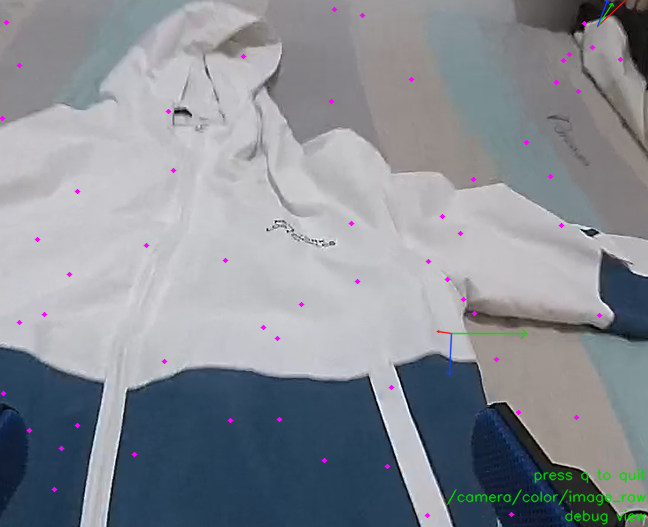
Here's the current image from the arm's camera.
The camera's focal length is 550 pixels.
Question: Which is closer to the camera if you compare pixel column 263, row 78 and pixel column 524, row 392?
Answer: Pixel column 524, row 392, I think.

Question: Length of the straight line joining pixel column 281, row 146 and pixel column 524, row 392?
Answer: I'd say 36.7 centimeters.

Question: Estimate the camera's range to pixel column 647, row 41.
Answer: I'd say 87.8 centimeters.

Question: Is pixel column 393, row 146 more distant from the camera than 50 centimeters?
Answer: yes

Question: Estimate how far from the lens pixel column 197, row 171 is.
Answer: I'd estimate 56.9 centimeters.

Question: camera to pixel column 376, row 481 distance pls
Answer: It's about 31.0 centimeters away.

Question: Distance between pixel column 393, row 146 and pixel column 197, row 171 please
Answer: Best guess: 25.8 centimeters.

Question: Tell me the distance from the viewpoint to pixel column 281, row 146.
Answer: 60.3 centimeters, roughly.

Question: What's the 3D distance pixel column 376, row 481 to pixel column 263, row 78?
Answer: That's roughly 57.3 centimeters.

